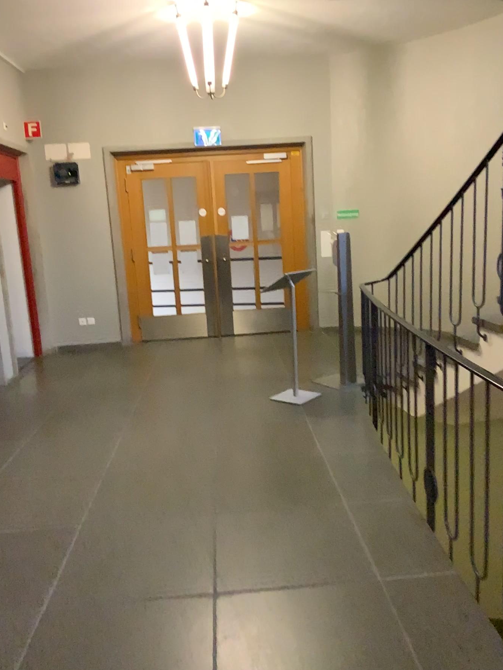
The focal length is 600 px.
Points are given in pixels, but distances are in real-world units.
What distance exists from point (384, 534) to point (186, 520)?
0.99 m

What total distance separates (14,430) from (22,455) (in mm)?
570

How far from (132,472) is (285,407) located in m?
1.53

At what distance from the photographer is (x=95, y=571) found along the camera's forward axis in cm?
270

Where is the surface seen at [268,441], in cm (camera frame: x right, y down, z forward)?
(12, 73, 413)

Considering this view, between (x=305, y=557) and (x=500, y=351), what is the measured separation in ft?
5.76

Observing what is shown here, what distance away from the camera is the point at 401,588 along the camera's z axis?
8.00 ft

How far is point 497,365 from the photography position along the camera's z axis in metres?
3.52

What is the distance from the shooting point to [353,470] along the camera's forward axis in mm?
3600

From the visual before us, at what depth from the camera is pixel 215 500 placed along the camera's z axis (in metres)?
3.30

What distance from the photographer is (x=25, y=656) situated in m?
2.18

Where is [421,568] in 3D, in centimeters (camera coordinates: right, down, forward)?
(72, 99, 257)

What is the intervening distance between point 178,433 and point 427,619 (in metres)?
2.46

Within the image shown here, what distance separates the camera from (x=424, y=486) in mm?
2983

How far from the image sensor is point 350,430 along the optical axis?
4285 mm

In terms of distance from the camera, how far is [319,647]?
2.14 meters

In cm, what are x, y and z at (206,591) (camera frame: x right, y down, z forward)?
(-19, 106, 251)

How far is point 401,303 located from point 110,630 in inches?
132
